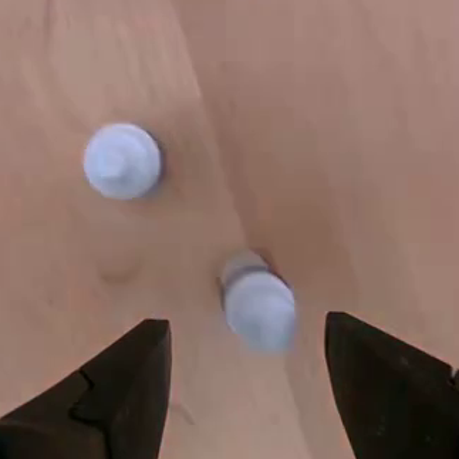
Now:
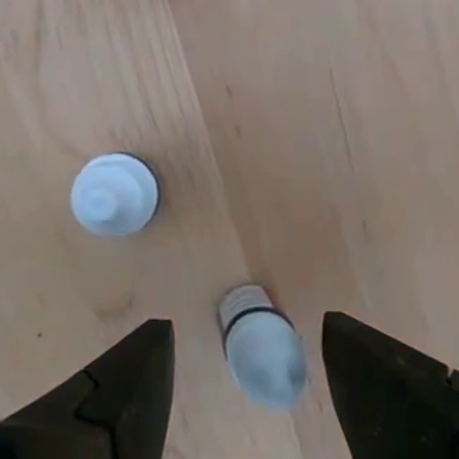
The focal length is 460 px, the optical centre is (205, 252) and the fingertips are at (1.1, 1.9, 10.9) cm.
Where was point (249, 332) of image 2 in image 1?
[247, 288]
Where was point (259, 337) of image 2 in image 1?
[256, 292]
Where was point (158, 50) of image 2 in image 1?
[160, 32]
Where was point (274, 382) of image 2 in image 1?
[270, 331]
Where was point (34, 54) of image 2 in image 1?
[45, 38]
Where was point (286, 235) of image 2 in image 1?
[281, 207]
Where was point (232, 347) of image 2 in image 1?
[230, 303]
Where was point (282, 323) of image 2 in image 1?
[278, 282]
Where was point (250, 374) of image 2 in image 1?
[247, 323]
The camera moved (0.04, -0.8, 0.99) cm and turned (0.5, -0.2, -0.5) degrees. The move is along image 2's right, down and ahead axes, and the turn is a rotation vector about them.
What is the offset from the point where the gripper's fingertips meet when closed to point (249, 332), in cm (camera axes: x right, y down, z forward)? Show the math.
In image 1: (247, 288)
Lens distortion: small
Without the rotation = (247, 288) rotated by (-0.5, 0.2, 0.5) degrees = (248, 292)
Shift in y = 292 - 332 = -40 px
Pixels from centre = 292 - 252 = 40 px
Depth = (focal length * move down - pixels from centre * move ahead) / shift = (460 * (-0.8) - 40 * 0.99) / (-40) = (-368 - 39.6) / (-40) = -407.6 / (-40) = 10.2 cm
Right of the camera = (x - centre x) * depth / focal length = (249 - 205) * 10.2 / 460 = 1.0 cm
Down from the camera = (y - centre y) * depth / focal length = (332 - 252) * 10.2 / 460 = 1.8 cm
Offset = (right, down, depth) - fingertips = (1.0, 1.8, 10.2) - (1.1, 1.9, 10.9) = (-0.1, -0.1, -0.7) cm
Between the fingers? yes
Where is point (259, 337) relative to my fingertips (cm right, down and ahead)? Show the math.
In image 1: (256, 292)
Lens distortion: small
Without the rotation = (256, 292) rotated by (-0.5, 0.2, 0.5) degrees = (257, 297)
Shift in y = 297 - 337 = -40 px
Pixels from centre = 297 - 252 = 45 px
Depth = (focal length * move down - pixels from centre * move ahead) / shift = (460 * (-0.8) - 45 * 0.99) / (-40) = (-368 - 44.55) / (-40) = -412.55 / (-40) = 10.3 cm
Right of the camera = (x - centre x) * depth / focal length = (259 - 205) * 10.3 / 460 = 1.2 cm
Down from the camera = (y - centre y) * depth / focal length = (337 - 252) * 10.3 / 460 = 1.9 cm
Offset = (right, down, depth) - fingertips = (1.2, 1.9, 10.3) - (1.1, 1.9, 10.9) = (0.1, 0.0, -0.6) cm
Between the fingers? yes
